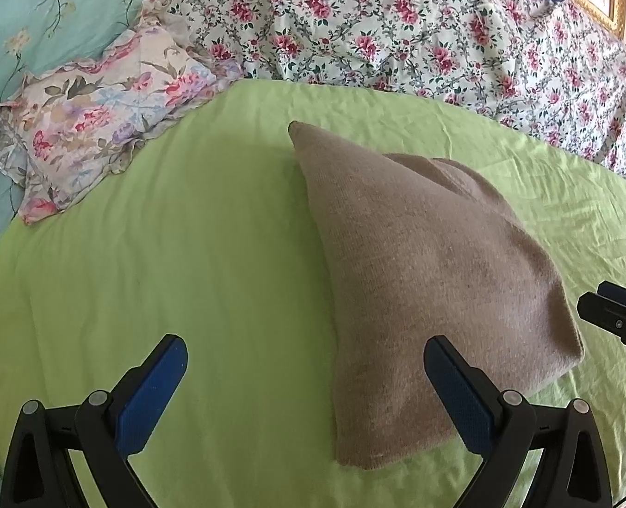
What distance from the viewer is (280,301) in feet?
0.750

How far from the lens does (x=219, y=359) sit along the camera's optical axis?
7.67 inches

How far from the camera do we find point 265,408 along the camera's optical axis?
17.4 centimetres

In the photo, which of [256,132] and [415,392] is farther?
[256,132]

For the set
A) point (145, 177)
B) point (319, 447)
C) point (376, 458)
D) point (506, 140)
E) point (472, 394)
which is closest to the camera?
point (472, 394)

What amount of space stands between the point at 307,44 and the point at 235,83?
5.81 inches

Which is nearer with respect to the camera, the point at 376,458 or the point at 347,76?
the point at 376,458

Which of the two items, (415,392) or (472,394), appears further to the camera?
(415,392)

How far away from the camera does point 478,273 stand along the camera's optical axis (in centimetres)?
18.8

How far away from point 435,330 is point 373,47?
475 millimetres

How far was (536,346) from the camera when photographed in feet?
0.560

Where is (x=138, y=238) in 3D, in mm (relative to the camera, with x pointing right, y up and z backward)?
(-186, 17, -263)

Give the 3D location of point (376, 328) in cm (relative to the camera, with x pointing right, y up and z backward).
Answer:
(3.8, -4.4, -16.2)

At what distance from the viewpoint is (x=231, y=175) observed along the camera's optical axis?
32.0 centimetres

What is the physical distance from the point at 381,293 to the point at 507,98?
53.1cm

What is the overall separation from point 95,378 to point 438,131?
533 mm

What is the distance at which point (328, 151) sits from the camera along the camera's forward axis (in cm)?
25.4

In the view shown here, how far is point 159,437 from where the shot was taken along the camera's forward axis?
0.491 feet

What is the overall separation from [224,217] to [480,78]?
0.518 metres

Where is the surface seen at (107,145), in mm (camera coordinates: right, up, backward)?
(-293, 156, -307)

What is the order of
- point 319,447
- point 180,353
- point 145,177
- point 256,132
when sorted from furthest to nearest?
point 256,132 > point 145,177 > point 319,447 > point 180,353

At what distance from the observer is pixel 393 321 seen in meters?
0.162

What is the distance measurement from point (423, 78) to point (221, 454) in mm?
599
